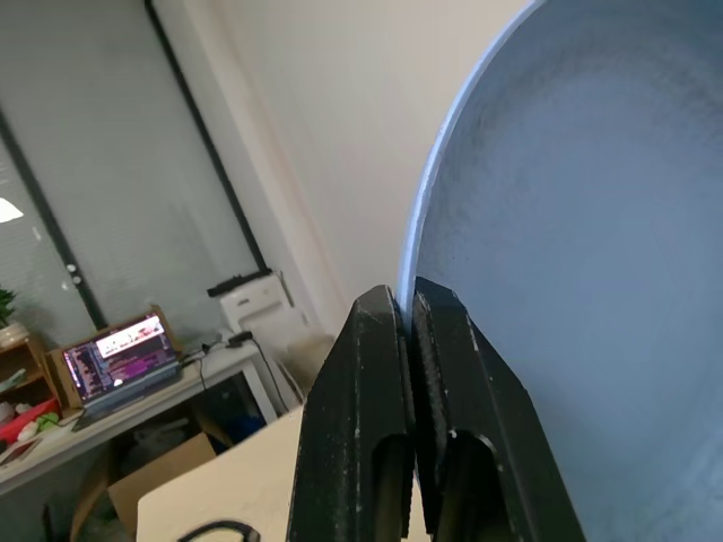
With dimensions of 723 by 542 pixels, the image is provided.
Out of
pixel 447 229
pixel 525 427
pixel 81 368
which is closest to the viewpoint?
pixel 525 427

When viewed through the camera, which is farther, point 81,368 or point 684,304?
point 81,368

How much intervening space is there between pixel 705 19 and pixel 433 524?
0.162m

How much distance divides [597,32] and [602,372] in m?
0.098

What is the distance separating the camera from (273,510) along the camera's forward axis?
0.479 metres

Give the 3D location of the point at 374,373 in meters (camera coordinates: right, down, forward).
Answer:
(0.003, 0.015, 0.066)

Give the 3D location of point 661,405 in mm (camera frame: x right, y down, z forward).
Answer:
(98, 44, 142)

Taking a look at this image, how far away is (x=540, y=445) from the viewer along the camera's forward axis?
61 mm

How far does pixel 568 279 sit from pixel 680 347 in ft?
0.171

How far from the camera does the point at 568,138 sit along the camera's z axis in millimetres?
129

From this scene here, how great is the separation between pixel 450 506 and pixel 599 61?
128mm

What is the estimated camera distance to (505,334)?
0.391 ft

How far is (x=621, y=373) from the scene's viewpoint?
13.6 centimetres

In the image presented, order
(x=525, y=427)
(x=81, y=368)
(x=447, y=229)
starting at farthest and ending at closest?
1. (x=81, y=368)
2. (x=447, y=229)
3. (x=525, y=427)

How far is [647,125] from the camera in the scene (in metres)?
0.142

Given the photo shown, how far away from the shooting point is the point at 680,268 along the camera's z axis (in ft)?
0.474

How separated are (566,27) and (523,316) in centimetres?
7.6

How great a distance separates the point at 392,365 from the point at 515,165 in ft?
0.258

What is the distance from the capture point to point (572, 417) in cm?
12.9

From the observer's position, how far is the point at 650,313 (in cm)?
14.0

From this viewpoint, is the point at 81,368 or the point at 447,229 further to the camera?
the point at 81,368

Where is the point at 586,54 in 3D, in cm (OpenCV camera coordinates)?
(6.5, -6.1, 12.4)

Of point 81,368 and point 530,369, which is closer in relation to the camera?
point 530,369
